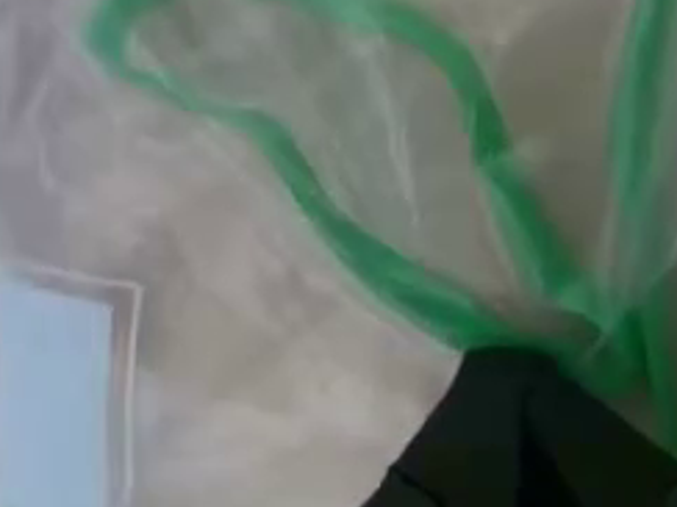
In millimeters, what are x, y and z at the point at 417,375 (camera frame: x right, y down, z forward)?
(10, 15, 107)

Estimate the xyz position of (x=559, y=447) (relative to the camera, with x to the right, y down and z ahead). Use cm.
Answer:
(1.9, 1.7, 7.7)

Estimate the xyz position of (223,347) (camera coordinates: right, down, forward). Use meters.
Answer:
(-0.014, 0.012, 0.117)

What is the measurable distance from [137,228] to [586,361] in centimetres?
5.9

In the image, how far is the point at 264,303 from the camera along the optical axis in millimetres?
114

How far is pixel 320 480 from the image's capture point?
0.112 m

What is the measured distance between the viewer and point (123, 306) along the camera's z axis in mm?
122

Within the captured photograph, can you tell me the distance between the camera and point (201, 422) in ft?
0.391

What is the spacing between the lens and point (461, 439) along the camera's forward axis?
0.078m

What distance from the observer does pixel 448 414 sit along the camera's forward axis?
3.34 inches

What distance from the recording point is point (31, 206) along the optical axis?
125 millimetres

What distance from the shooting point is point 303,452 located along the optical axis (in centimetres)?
11.3

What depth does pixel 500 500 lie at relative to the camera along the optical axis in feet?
0.221
